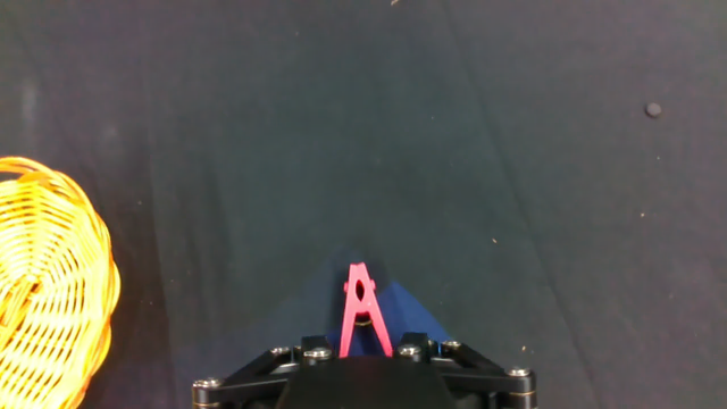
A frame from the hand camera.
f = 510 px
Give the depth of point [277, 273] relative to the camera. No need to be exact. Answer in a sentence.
Point [277, 273] is at a depth of 29 centimetres.
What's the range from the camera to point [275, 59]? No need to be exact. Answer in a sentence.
The distance between the lens and point [275, 59] is 35 centimetres.
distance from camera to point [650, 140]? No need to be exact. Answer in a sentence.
The range from the camera to point [650, 140] is 32 centimetres.
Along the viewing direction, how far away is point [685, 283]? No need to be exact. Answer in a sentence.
The range from the camera to point [685, 283] is 29 centimetres.
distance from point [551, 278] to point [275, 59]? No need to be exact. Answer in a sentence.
Between point [551, 278] and point [275, 59], the distance is 22 centimetres.
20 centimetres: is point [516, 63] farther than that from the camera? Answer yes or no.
yes
